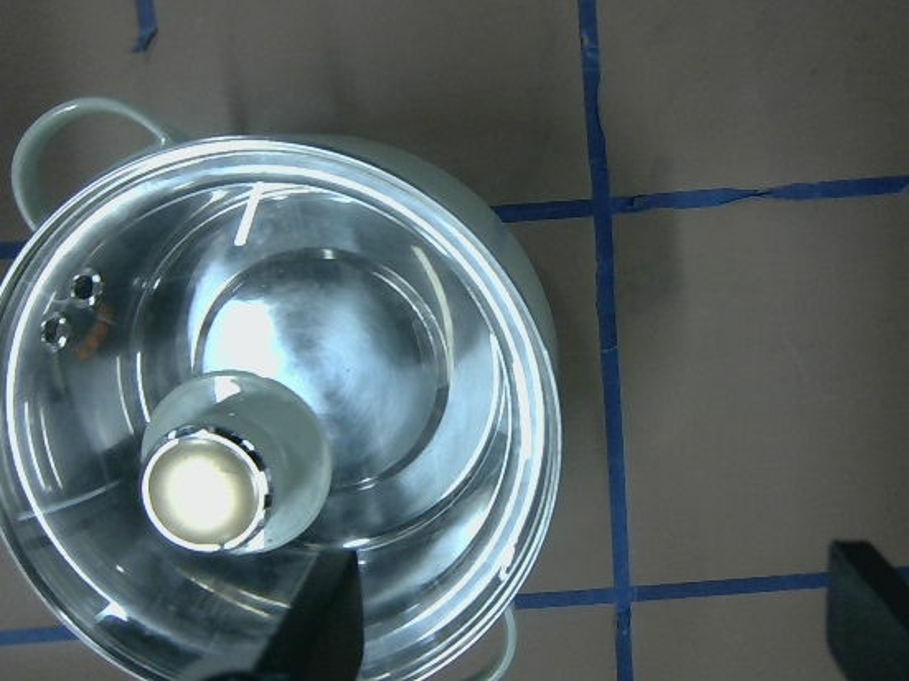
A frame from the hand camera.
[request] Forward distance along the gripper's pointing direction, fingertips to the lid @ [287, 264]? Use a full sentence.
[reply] The gripper's remaining advance to be level with the lid @ [287, 264] is 244 millimetres.
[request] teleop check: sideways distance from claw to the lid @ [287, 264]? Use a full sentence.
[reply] The side offset from the fingertips to the lid @ [287, 264] works out to 140 millimetres left.
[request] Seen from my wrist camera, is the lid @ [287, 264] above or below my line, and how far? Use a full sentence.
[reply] The up/down offset of the lid @ [287, 264] from the tool axis, in the tool frame, is 47 millimetres up.
